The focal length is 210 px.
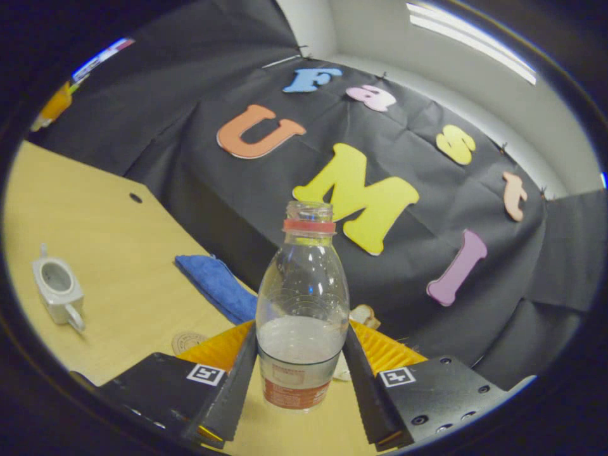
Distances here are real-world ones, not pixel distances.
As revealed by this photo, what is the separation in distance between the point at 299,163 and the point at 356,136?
0.280 metres

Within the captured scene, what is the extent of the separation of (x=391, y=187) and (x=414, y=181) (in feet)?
0.369

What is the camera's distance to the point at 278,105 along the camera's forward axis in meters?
0.837

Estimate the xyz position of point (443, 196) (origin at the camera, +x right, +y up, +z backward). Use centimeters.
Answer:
(53.4, 14.3, -63.4)

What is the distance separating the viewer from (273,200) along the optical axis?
68.7 cm

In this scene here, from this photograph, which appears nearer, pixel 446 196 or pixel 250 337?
pixel 250 337

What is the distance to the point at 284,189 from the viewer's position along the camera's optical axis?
2.288ft

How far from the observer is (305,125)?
0.780 metres

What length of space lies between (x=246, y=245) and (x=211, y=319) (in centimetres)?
36.7

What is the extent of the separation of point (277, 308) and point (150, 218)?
26.19 inches

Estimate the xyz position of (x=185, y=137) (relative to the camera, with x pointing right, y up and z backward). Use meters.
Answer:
(-0.588, 0.515, -0.790)

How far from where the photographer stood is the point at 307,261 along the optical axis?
111mm

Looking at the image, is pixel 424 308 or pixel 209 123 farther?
pixel 209 123

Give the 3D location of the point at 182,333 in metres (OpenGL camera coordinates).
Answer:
(-0.194, -0.188, -0.236)

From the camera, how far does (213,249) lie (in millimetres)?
677

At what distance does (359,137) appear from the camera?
2.400ft

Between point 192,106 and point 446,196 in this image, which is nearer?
point 446,196

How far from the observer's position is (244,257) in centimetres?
65.9

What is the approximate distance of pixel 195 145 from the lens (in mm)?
769

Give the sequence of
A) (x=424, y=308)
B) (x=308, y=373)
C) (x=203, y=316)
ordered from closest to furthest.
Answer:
(x=308, y=373) → (x=203, y=316) → (x=424, y=308)

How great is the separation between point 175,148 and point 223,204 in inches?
20.85

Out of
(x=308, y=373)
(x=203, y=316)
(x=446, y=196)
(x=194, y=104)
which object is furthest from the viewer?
(x=194, y=104)

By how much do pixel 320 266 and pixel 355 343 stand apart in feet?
0.189
